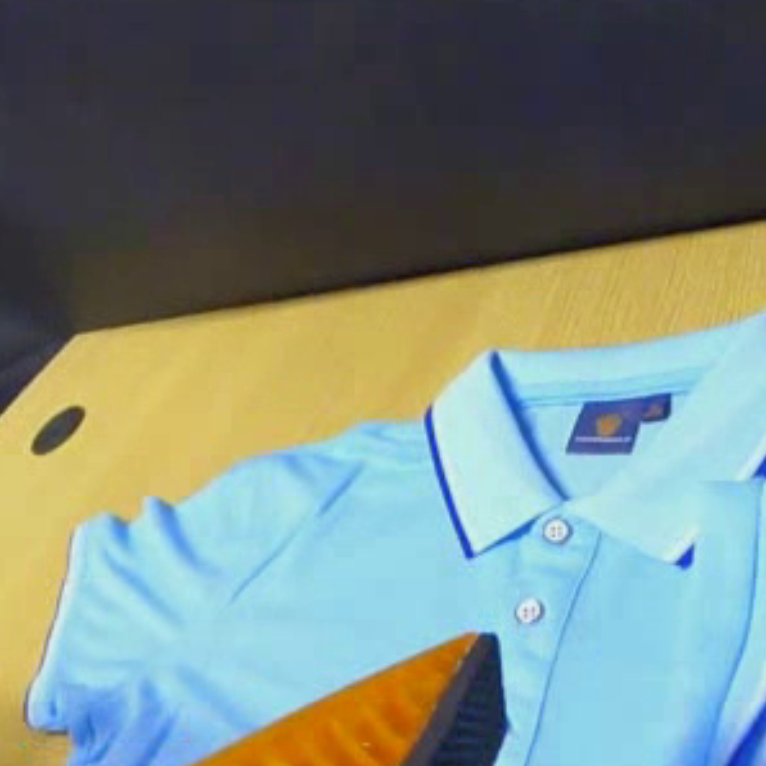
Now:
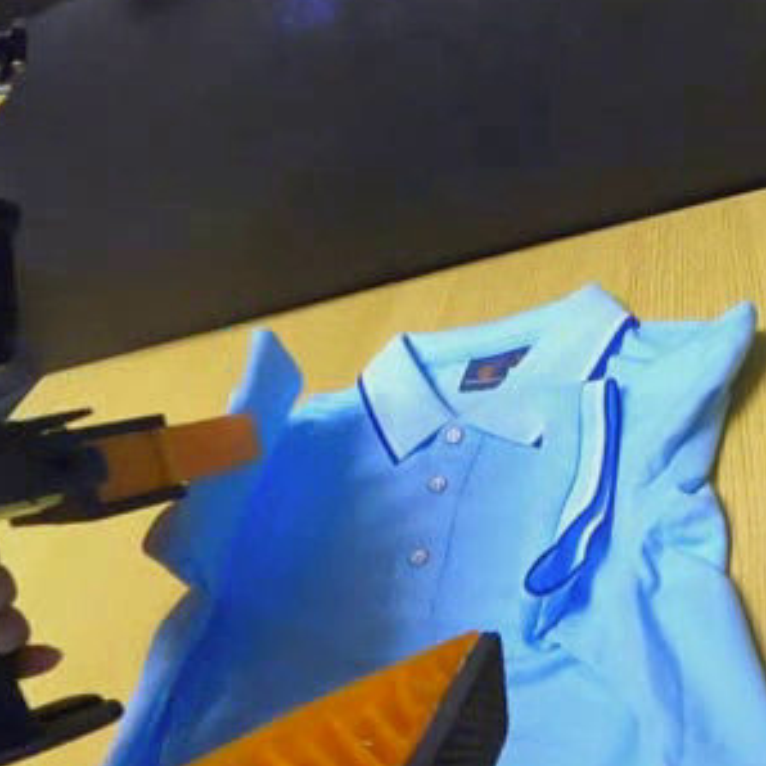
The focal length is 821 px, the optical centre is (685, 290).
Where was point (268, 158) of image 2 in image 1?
[330, 101]
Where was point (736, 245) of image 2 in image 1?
out of view
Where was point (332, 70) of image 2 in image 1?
out of view
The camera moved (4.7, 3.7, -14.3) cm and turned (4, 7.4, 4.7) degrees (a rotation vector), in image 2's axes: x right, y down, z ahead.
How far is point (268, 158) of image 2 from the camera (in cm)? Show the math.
Match in image 1: (330, 101)
Lens distortion: too large to triangulate
Depth by eye ≈ 51.9 cm
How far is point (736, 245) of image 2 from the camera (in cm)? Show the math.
Match in image 1: out of view, so can't triangulate
Depth by eye ≈ 51.2 cm
